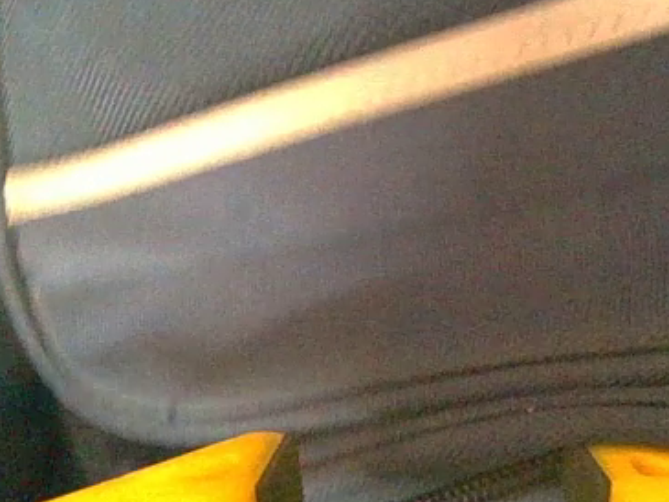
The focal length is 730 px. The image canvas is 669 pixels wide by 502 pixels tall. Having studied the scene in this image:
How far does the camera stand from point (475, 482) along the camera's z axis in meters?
0.105

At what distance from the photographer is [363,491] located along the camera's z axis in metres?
0.113

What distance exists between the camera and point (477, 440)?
10.4cm

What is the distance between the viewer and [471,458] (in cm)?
10.4

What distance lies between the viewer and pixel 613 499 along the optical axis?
0.243 ft

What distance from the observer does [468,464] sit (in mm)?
105
